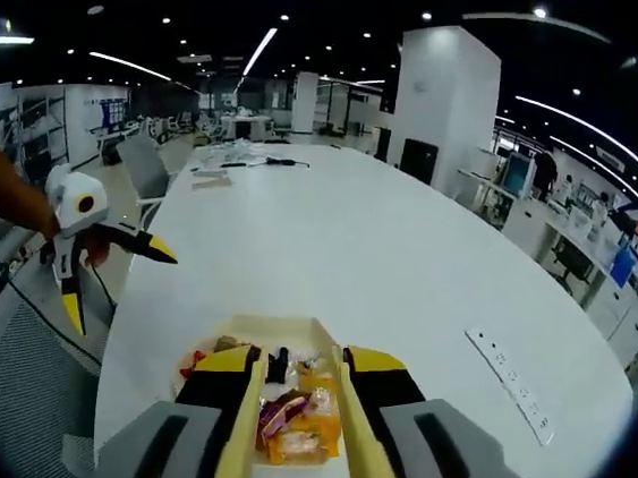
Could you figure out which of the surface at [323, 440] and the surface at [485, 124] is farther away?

The surface at [485, 124]

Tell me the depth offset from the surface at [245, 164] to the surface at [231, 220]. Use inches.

About -17 inches

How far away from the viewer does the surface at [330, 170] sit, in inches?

About 44 inches

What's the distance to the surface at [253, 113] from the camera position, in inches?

About 209 inches

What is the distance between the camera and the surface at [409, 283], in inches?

About 18 inches

